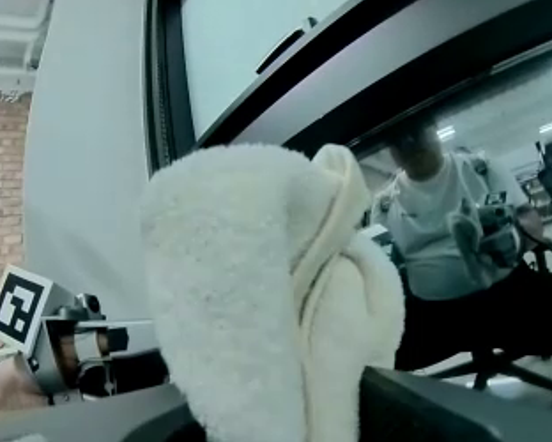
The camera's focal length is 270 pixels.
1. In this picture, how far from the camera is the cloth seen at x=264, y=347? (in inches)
2.6 in
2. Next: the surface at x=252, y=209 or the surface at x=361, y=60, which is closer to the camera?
the surface at x=252, y=209
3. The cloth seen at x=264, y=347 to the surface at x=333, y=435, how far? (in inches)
1.7 in
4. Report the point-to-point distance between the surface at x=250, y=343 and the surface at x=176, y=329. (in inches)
0.8 in
